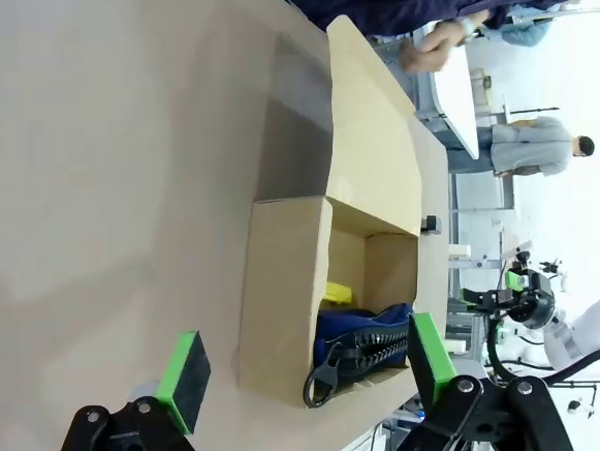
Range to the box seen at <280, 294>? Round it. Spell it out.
thirty-two centimetres
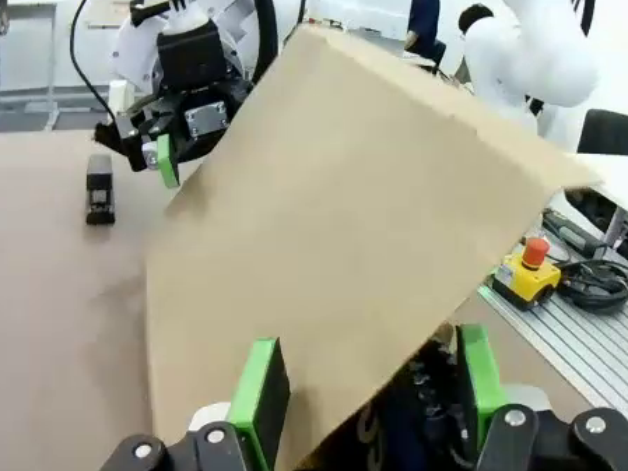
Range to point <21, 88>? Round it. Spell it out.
three hundred five centimetres
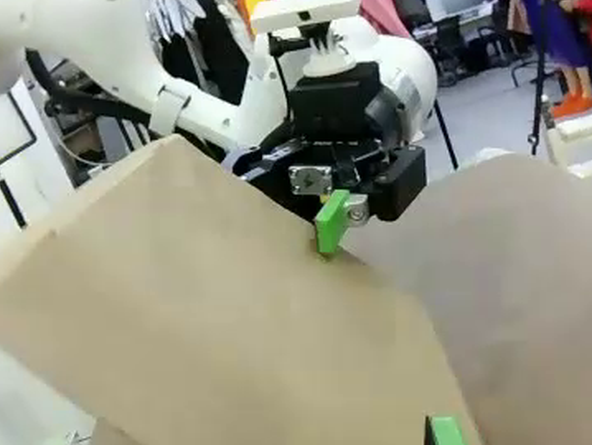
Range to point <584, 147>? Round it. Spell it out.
two hundred sixty-three centimetres
